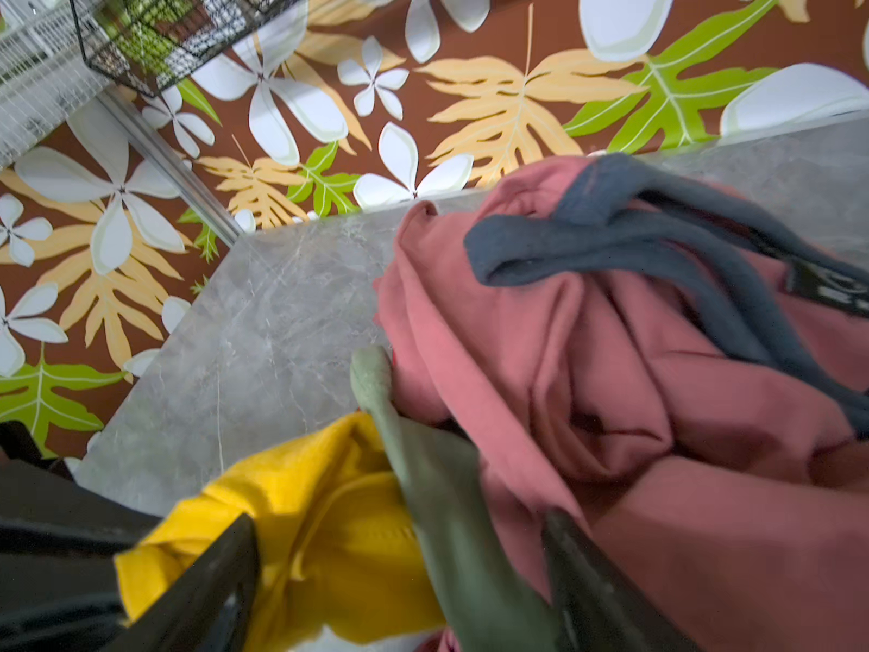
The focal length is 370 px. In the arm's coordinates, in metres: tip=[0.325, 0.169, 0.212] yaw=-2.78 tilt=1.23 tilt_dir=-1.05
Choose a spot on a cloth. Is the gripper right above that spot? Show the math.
Cloth: pixel (320, 494)
Where the gripper would land: (402, 536)
Gap right in the picture ~ -0.016 m
Gap up in the picture ~ 0.007 m
Picture right, in the arm's axes = (cos(yaw), sin(yaw)) = (cos(-2.78), sin(-2.78)) = (-0.935, -0.354)
Picture up, in the arm's axes = (-sin(yaw), cos(yaw)) = (0.354, -0.935)
Move = gap right * picture right + gap up * picture up = -0.016 * (-0.935, -0.354) + 0.007 * (0.354, -0.935) = (0.017, -0.001) m
New position = tip + move = (0.325, 0.169) + (0.017, -0.001) = (0.342, 0.168) m
Length of the move = sqrt(0.017**2 + (-0.001)**2) = 0.017 m
Lined up (within 0.02 m)? 0.017 < 0.02, so yes
